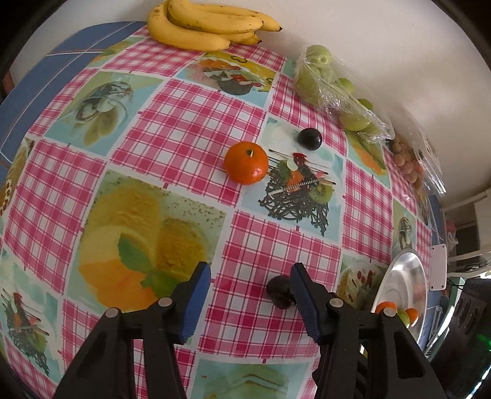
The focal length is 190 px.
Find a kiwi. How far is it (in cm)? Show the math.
Location: (321, 194)
Edges: (316, 185), (328, 202)
Span in pixels = sqrt((328 - 316)^2 + (202 - 185)^2) = 21 px
Physical span ≈ 2.3 cm
Depth = focal length * physical span / span in pixels = 190 * 2.3 / 21 = 20.8 cm
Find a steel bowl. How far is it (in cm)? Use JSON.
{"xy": [404, 276], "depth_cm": 22.6}
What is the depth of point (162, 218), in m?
0.136
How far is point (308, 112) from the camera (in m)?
0.227
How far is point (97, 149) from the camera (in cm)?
12.5
